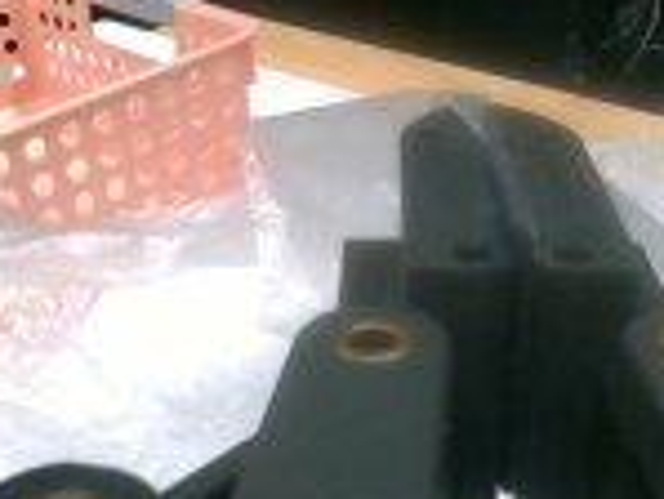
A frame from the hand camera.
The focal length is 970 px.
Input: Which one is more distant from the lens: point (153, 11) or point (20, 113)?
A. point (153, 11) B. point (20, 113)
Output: B.
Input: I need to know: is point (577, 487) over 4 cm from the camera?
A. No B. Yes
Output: B.
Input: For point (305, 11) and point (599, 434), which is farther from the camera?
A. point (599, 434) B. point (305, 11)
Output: B.
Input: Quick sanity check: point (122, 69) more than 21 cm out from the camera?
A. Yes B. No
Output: A.
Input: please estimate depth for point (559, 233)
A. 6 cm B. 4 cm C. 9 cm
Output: C.
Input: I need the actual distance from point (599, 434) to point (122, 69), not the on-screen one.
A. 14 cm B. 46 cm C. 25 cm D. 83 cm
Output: B.
